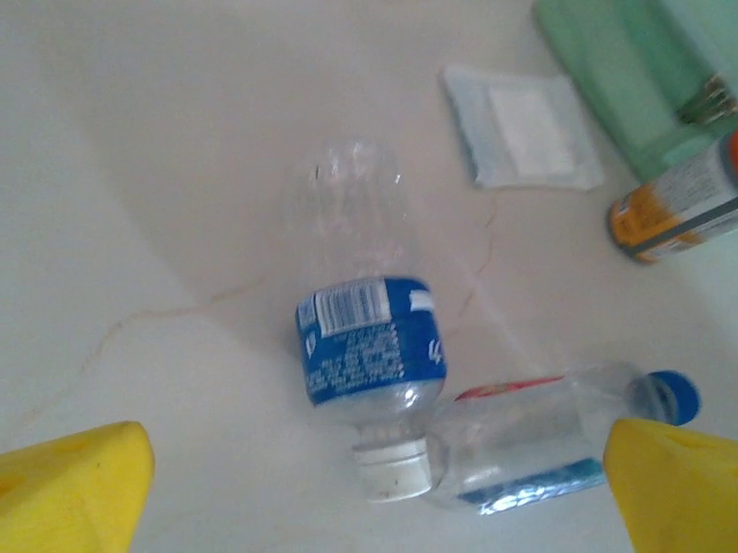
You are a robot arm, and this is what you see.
Input: Which would be the incorrect pick if the instruction was 'take the one on the right in this view', the white cap located at x=394, y=471 or the flat white packet located at x=524, y=121?
Output: The white cap.
Input: With y growing downward, would a filter keeping objects whose y is greater than the y of the orange-capped jar keep the white cap located at x=394, y=471?
Output: Yes.
Input: Turn the image upside down: which of the white cap located at x=394, y=471 or the orange-capped jar would now appear higher?
Output: The white cap.
Input: If a sonar at the camera pinged, whose echo would come back last, the white cap located at x=394, y=471 or the orange-capped jar?
Output: The orange-capped jar.
Input: From the camera's view, which of the two is not the rightmost: the white cap located at x=394, y=471 or the blue cap located at x=677, y=396?
Output: The white cap.
Input: Suppose the orange-capped jar leans over sideways onto the flat white packet located at x=524, y=121. Which side of the orange-capped jar should be propped, right or left, camera's view?
Output: Left.
